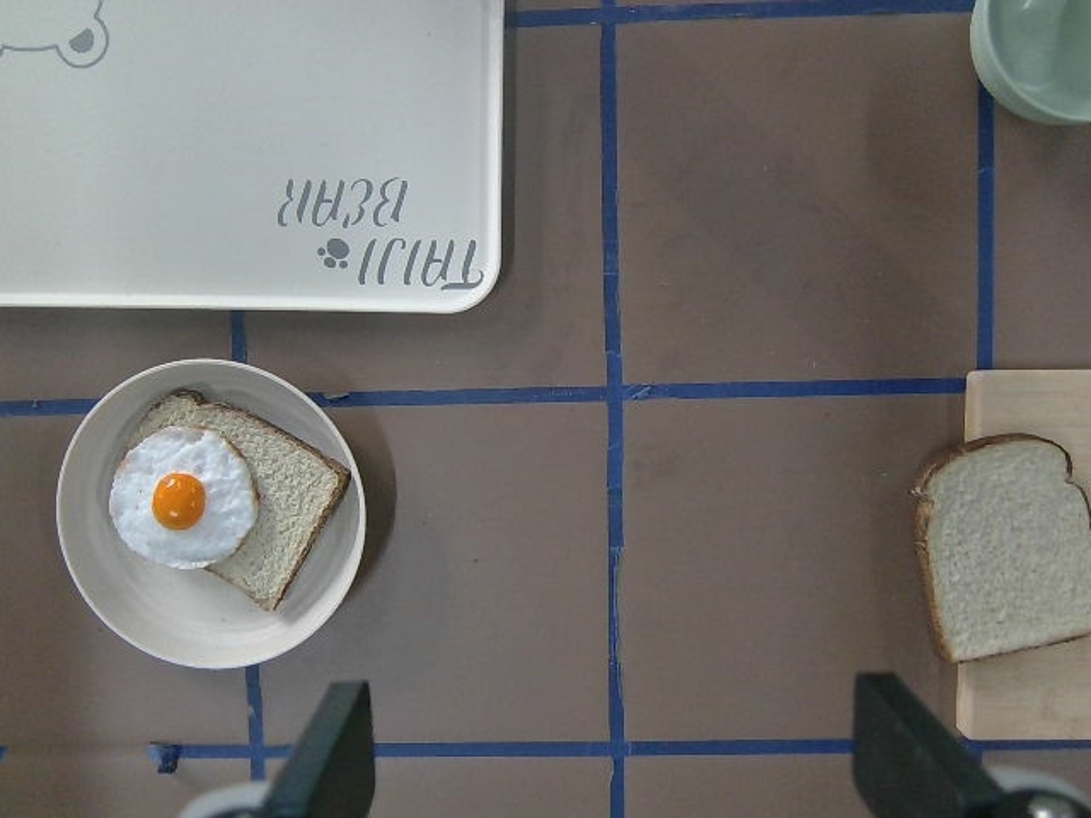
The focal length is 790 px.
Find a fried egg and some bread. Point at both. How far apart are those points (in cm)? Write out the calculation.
Fried egg: pixel (183, 498), depth ≈ 49.3 cm
Bread: pixel (1001, 510), depth ≈ 48.8 cm
Gap in the image plane ≈ 50.6 cm
Depth gap = 49.3 − 48.8 = 0.5 cm
Distance = √(gap in the image plane² + depth gap²) = √(50.6² + 0.5²) = 50.6 cm
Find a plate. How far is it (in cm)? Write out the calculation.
Location: (183, 617)
Edges: (211, 360), (211, 667)
Size in the image = 667 − 360 = 307 px
True size ≈ 19.9 cm
Distance = focal length × true size ÷ size in the image = 790 × 19.9 ÷ 307 = 51.2 cm
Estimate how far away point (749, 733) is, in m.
0.53
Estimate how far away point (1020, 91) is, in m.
0.46
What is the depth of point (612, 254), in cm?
50.8
